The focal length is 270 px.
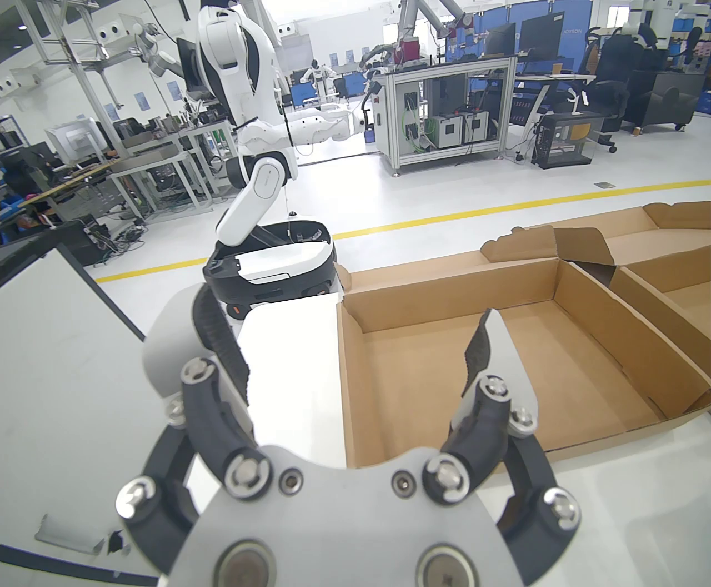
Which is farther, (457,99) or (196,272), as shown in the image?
(457,99)

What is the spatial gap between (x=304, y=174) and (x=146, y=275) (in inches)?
88.05

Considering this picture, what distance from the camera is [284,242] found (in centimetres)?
152.3

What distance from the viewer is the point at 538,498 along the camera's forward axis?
0.204 feet

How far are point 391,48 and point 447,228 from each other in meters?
2.466

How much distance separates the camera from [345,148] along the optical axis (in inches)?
158.89

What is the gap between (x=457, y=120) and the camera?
2686 mm

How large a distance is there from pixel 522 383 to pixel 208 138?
4375 mm

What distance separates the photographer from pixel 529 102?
2564 mm

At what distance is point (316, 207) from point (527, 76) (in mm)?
2365

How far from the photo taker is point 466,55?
265.3cm

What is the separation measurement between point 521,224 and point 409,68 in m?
1.934

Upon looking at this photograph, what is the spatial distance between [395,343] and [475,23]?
164.34 inches

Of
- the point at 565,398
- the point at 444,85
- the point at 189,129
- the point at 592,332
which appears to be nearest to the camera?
the point at 565,398

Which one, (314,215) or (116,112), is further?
(116,112)

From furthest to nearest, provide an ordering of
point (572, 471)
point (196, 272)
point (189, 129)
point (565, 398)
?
1. point (189, 129)
2. point (196, 272)
3. point (565, 398)
4. point (572, 471)

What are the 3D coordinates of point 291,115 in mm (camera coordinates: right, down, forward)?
(-215, -711, 1013)

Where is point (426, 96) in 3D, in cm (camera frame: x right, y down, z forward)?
(86.5, -218.7, 280.7)

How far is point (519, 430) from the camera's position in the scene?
2.99 inches

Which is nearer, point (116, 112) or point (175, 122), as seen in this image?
point (175, 122)

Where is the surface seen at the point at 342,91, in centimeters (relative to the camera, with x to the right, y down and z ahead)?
(-7.7, -348.0, 436.2)

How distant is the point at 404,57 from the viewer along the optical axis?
8.193 feet

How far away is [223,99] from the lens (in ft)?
2.929
